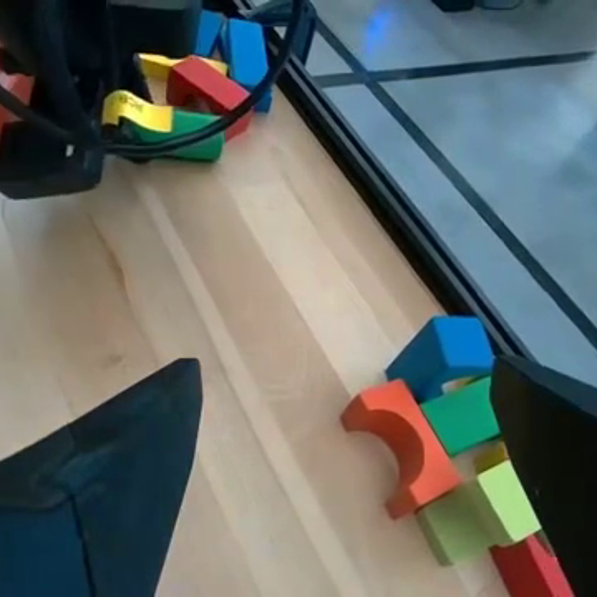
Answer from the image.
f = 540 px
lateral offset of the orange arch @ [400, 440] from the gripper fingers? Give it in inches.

1.9 right

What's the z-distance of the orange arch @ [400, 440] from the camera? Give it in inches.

11.2

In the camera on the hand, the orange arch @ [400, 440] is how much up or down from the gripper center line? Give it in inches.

4.6 down

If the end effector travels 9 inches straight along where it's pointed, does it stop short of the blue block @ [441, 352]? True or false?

false

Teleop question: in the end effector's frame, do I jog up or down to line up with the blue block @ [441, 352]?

down

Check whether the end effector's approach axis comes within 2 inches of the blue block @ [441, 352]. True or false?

false

